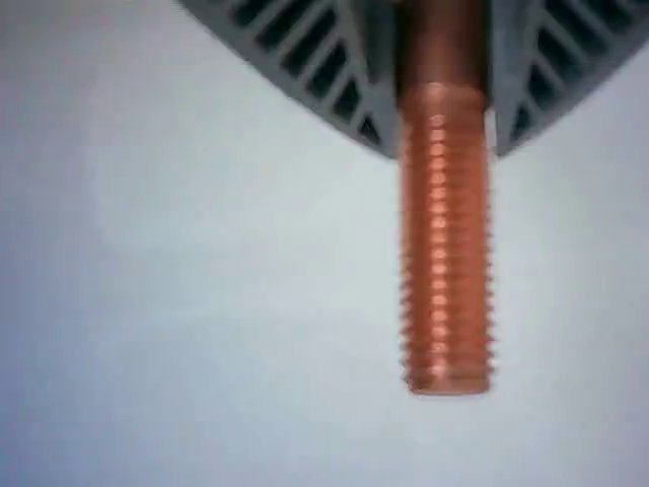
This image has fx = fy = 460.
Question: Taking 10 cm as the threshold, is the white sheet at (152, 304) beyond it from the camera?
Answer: Yes.

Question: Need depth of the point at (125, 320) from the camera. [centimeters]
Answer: 19.7 cm.

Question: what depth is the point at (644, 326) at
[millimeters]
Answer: 239 mm.

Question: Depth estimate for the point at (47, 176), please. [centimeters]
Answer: 16.6 cm.

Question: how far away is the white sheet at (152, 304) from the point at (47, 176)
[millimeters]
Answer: 65 mm.

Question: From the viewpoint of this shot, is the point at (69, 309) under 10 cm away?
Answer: No.

